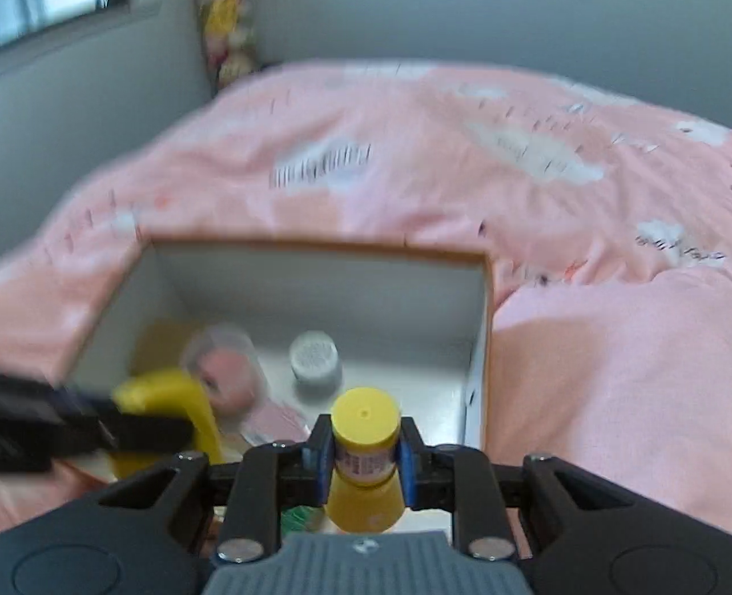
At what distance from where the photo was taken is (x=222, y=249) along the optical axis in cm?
35.2

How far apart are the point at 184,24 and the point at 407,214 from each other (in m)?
1.940

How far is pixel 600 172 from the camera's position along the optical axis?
61.9cm

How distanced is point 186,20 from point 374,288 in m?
2.095

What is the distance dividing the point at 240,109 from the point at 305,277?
2.451ft

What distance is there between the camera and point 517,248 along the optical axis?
0.465 meters

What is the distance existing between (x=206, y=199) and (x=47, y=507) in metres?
0.459

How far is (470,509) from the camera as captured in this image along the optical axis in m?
0.066

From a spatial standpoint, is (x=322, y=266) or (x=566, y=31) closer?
(x=322, y=266)

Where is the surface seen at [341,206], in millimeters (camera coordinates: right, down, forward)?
(-34, -127, 588)

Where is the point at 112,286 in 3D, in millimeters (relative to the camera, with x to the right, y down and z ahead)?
(-211, -12, 314)

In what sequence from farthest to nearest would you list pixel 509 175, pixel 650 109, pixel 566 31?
1. pixel 566 31
2. pixel 650 109
3. pixel 509 175

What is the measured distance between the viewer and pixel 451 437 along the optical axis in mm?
326

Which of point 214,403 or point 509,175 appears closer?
point 214,403

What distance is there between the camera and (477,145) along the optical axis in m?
0.575

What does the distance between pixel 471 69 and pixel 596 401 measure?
3.550ft

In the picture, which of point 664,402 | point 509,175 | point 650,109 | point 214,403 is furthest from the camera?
point 650,109

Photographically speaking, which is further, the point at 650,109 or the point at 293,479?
the point at 650,109

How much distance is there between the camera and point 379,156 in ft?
1.887

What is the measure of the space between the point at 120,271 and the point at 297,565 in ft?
1.136

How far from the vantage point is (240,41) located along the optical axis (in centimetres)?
180.3

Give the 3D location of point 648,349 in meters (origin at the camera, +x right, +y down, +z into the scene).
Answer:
(0.192, 0.032, 0.245)

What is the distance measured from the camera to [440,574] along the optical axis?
4.7 cm
